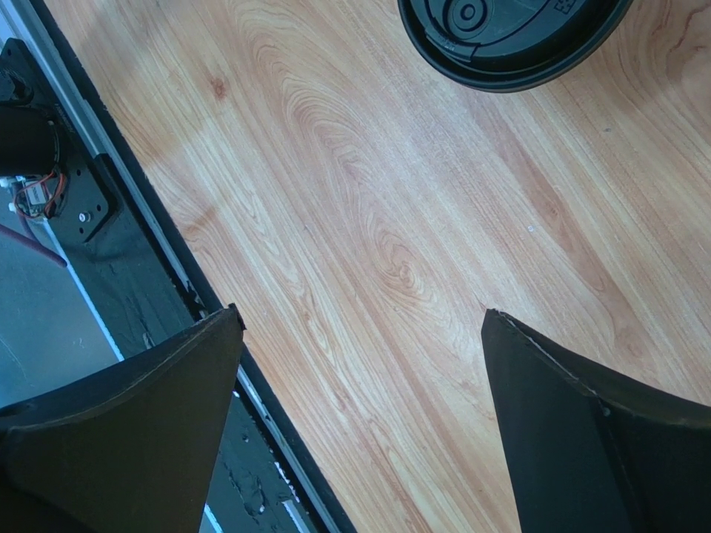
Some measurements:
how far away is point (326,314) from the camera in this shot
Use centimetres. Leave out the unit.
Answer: 36.1
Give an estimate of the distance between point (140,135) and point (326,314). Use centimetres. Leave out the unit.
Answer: 23.1
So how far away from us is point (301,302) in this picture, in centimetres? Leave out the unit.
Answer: 37.1
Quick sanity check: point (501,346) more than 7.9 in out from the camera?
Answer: No.
